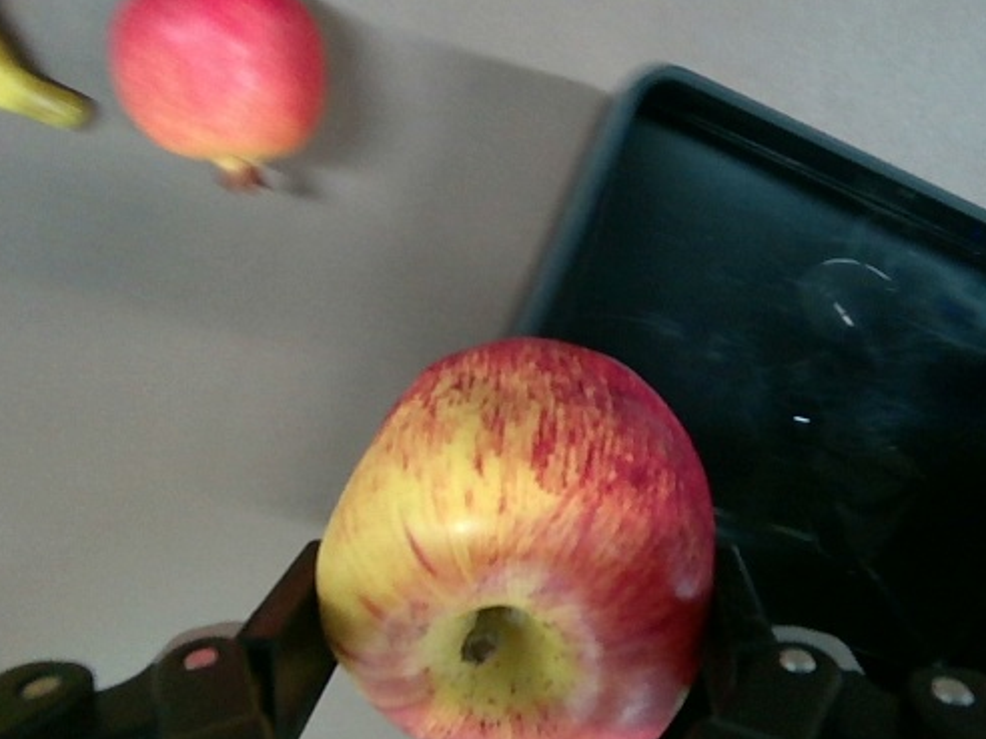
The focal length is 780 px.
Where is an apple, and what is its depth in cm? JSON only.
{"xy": [518, 549], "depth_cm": 11.9}
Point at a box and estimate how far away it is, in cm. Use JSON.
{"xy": [924, 401], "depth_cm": 40.7}
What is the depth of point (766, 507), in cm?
42.0
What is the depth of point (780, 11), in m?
0.35
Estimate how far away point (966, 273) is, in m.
0.39
